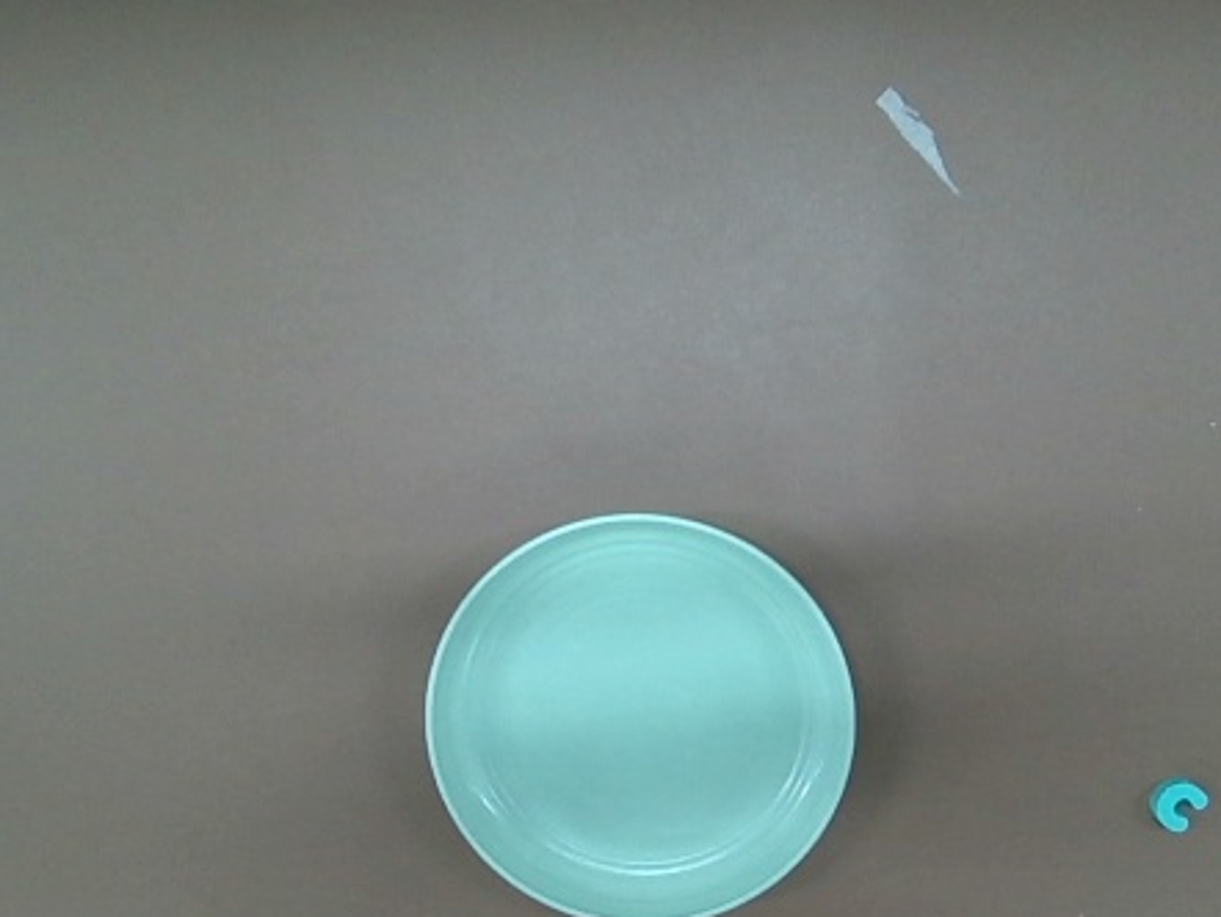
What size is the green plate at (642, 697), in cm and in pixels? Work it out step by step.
Actual size ≈ 19.6 cm
Edge pixels: (491, 571), (788, 868)
Size in pixels = √((788 − 491)² + (868 − 571)²) = 420 px
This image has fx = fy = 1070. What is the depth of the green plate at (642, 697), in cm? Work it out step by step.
Depth = focal length × actual size / size in pixels = 1070 × 19.6 / 420 = 49.9 cm
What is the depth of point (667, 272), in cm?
48.0
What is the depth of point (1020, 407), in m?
0.486
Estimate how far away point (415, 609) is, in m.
0.512
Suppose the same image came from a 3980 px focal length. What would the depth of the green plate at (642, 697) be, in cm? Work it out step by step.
Depth = focal length × actual size / size in pixels = 3980 × 19.6 / 420 = 185.7 cm
